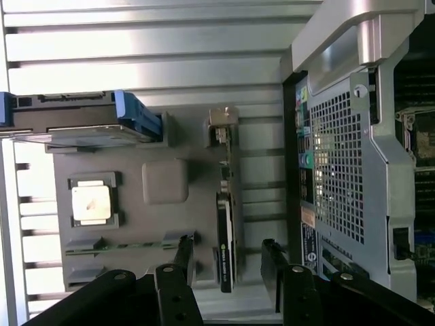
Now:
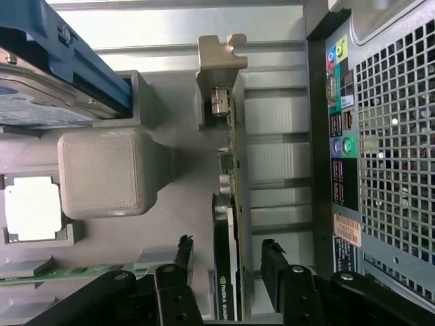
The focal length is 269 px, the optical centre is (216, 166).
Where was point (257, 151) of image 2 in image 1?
[247, 162]
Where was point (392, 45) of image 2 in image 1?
[326, 102]
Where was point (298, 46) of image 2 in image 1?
[276, 86]
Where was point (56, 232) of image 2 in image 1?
[106, 219]
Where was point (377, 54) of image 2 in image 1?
[323, 103]
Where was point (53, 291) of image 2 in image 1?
[101, 262]
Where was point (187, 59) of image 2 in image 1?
[197, 96]
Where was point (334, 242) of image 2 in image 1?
[301, 226]
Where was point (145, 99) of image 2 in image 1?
[169, 127]
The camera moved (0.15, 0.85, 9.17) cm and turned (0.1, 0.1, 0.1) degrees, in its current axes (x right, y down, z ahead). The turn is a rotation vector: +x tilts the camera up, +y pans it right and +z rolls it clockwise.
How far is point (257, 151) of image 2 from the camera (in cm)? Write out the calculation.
In image 1: (247, 162)
Lens distortion: small
With the camera's turn undone = (247, 162) rotated by (-0.1, -0.1, -0.1) degrees = (247, 162)
Disparity in y = 162 − 151 = 11 px
Pixels from centre = 162 − 166 = -4 px
Depth = (focal length × move down − pixels from centre × move ahead) / disparity = (269 × 0.85 − (-4) × 9.17) / 11 = (228.65 − (-36.68)) / 11 = 265.33 / 11 = 24.1 cm
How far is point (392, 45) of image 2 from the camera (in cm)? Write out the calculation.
In image 1: (326, 102)
Lens distortion: small
With the camera's turn undone = (326, 102) rotated by (-0.1, -0.1, -0.1) degrees = (325, 102)
Disparity in x = 325 − 392 = -67 px
Pixels from centre = 325 − 216 = 109 px
Depth = (focal length × move right − pixels from centre × move ahead) / disparity = (269 × 0.15 − 109 × 9.17) / (-67) = (40.35 − 999.53) / (-67) = -959.18 / (-67) = 14.3 cm
